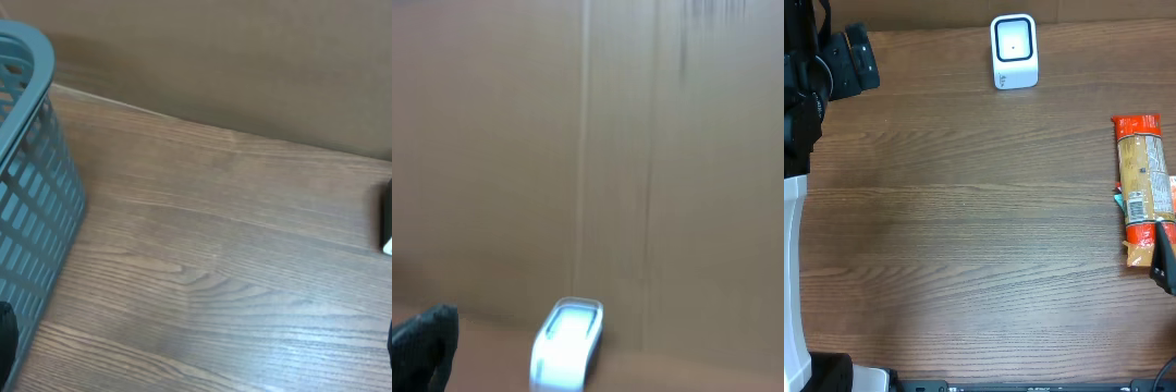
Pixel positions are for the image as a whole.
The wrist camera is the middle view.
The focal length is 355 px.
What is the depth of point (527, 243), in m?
0.746
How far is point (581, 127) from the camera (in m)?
0.697
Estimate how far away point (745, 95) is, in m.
0.597
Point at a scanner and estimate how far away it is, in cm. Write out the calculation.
Pixel: (569, 343)
Edge pixels: (535, 337), (594, 355)
Size in the image = √((594 − 535)² + (355 − 337)²) = 62 px
Actual size ≈ 9.7 cm
Depth = focal length × actual size ÷ size in the image = 355 × 9.7 ÷ 62 = 55.5 cm
